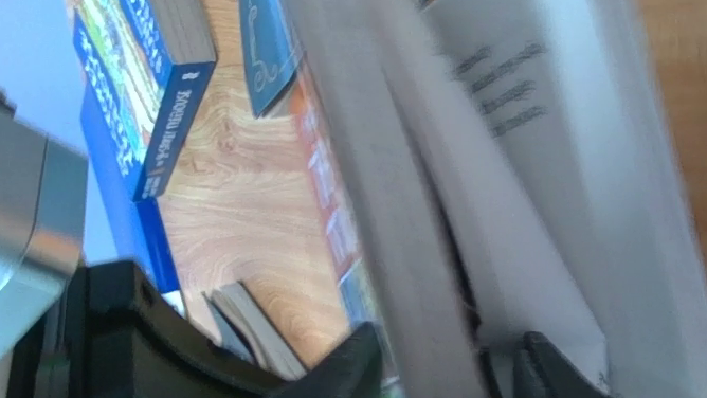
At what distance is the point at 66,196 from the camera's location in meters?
0.147

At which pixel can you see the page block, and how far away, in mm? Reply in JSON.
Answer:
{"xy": [414, 285], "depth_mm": 122}

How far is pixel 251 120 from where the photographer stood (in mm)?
347

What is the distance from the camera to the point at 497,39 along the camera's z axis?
5.80 inches

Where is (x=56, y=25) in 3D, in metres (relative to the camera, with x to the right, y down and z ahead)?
(-0.311, -0.181, 0.793)

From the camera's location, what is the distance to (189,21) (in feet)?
1.220

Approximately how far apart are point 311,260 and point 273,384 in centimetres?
9.5

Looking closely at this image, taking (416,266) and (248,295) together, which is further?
(248,295)

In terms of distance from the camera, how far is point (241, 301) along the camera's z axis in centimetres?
40.4

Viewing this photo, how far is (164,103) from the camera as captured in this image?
398 mm

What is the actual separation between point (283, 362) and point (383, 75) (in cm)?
24.9

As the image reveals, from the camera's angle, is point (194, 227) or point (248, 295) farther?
point (194, 227)

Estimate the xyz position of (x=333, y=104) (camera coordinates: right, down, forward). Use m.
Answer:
(-0.003, -0.017, 0.130)

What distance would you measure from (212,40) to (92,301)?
0.215 m

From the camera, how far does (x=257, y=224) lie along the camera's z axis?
37.0cm

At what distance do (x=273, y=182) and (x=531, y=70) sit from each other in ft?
0.696

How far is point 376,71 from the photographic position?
0.445 feet

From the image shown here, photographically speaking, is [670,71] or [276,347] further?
[276,347]
